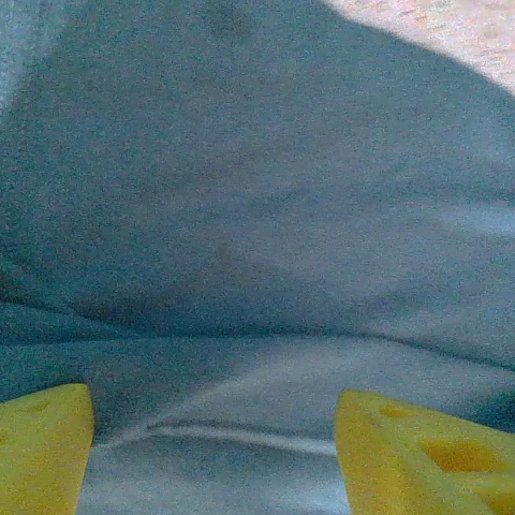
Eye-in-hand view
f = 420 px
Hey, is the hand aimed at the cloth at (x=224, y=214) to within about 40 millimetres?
Yep

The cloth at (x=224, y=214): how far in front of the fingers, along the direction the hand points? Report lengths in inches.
3.0 inches

